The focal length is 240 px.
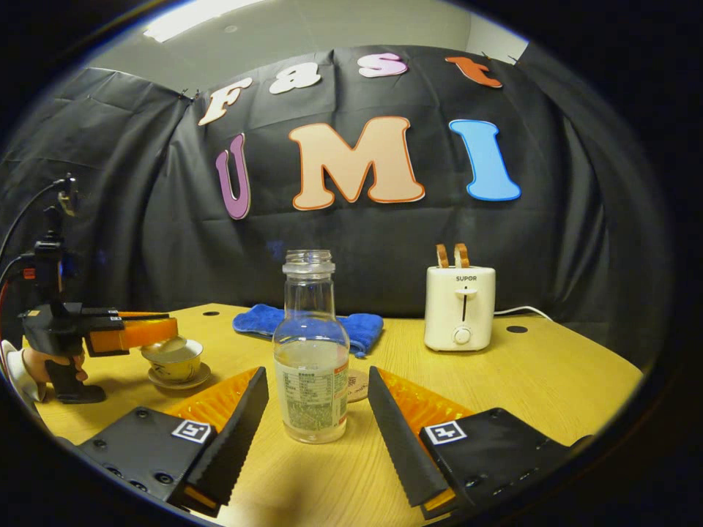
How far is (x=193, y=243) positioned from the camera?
81.4 cm

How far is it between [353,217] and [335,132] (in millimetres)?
318

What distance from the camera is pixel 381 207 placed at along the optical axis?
601mm

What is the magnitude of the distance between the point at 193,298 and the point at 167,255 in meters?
0.30

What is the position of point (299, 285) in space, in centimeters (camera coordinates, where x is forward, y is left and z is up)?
(15.9, 3.6, -1.8)

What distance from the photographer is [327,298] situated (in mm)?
167

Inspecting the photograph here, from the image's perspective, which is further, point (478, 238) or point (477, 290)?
point (478, 238)

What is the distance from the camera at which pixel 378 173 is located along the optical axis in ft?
1.95

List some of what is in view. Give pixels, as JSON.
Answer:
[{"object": "water bottle", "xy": [311, 351]}]

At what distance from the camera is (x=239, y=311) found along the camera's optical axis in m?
0.70

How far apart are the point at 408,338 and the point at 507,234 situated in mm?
398

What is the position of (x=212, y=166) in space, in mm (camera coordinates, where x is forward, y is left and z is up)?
(774, 567, 473)

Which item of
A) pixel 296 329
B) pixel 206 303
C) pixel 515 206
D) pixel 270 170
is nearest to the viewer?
pixel 296 329

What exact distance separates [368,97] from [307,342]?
2.726 ft

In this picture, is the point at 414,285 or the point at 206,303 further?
the point at 206,303

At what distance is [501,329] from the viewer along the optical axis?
45.2cm

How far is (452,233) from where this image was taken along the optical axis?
0.56 m

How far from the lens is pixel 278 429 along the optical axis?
0.545 ft
